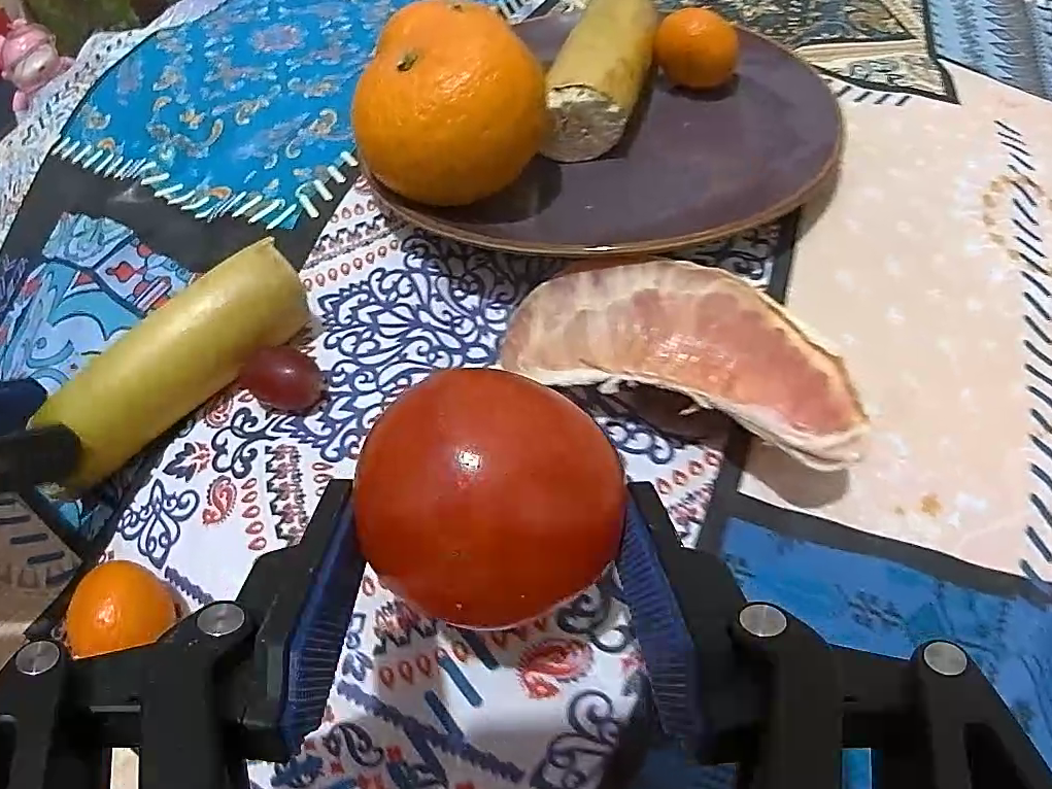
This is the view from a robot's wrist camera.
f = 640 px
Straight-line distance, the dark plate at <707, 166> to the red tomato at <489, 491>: 17.2 centimetres.
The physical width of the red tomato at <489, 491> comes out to 4.5 centimetres.
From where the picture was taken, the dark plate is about 21.8 centimetres away.
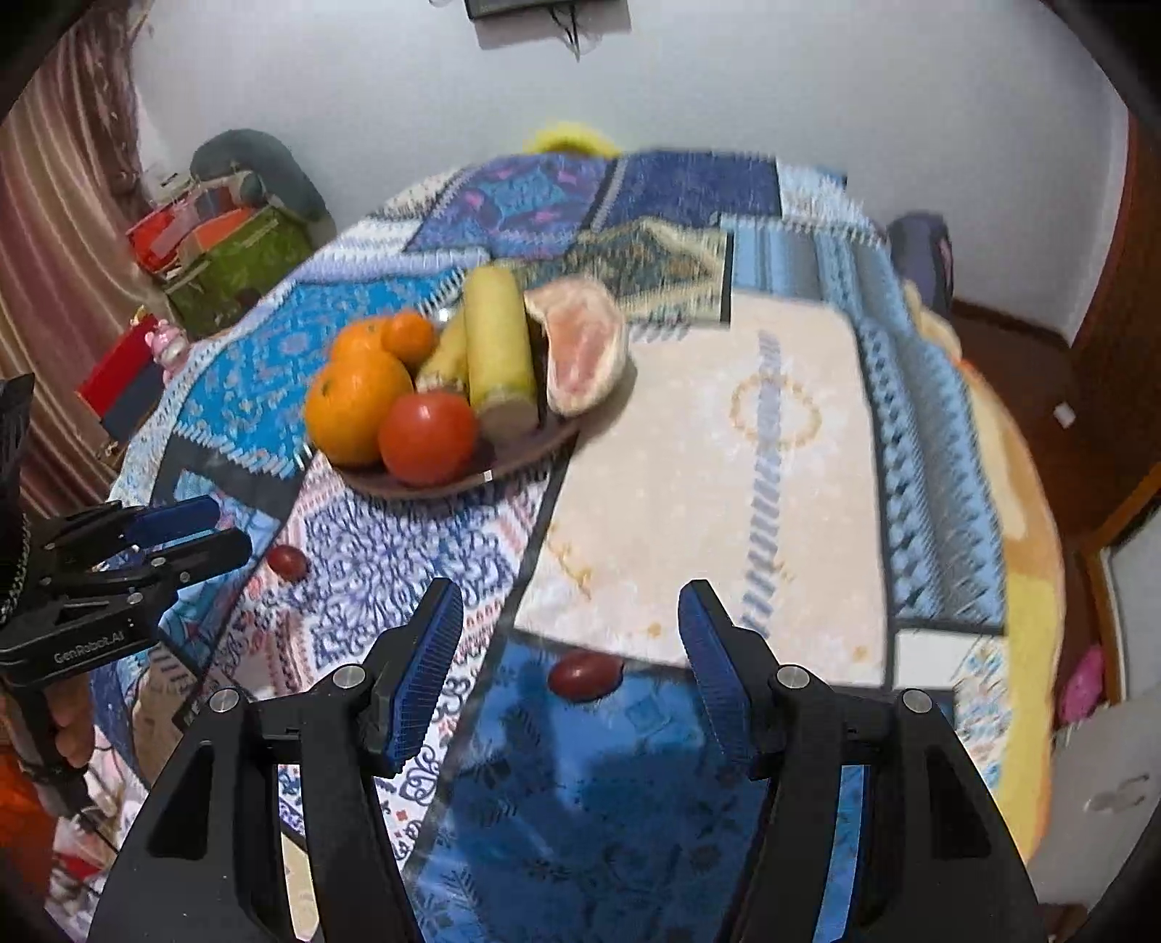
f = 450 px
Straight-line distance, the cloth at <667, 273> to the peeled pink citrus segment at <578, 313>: 14.9 centimetres.
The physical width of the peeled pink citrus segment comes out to 4.3 centimetres.
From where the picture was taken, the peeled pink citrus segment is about 23.7 centimetres away.
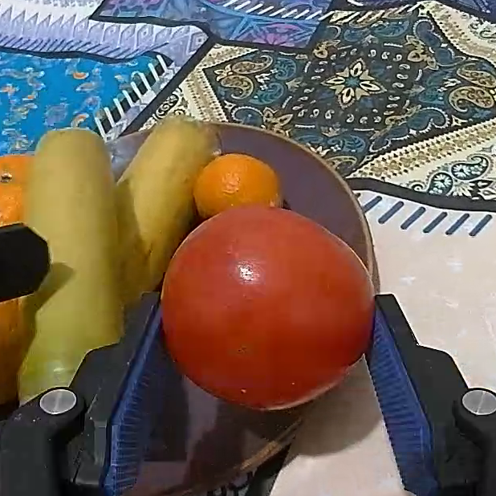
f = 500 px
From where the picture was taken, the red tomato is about 9.4 centimetres away.
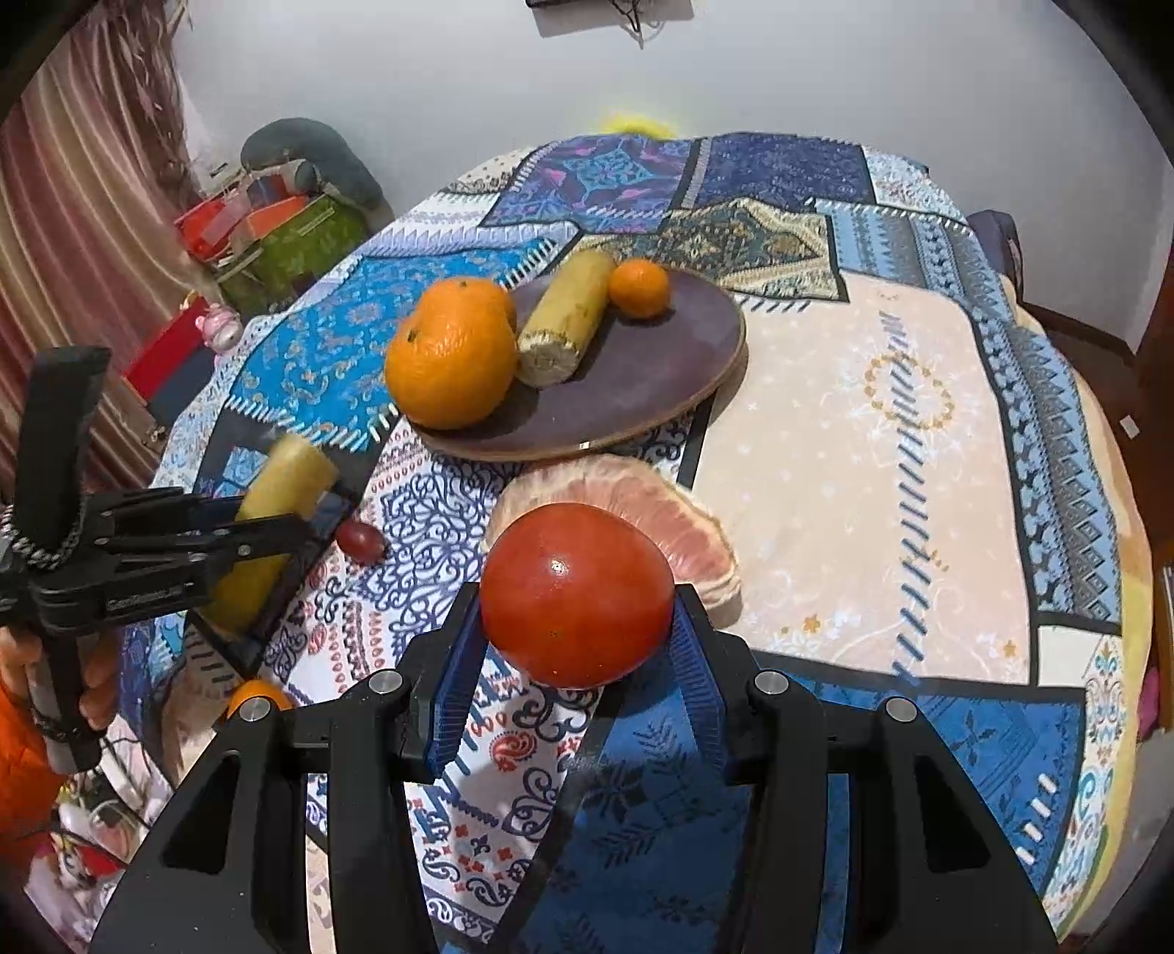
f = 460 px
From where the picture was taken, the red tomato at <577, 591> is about 9.4 centimetres away.
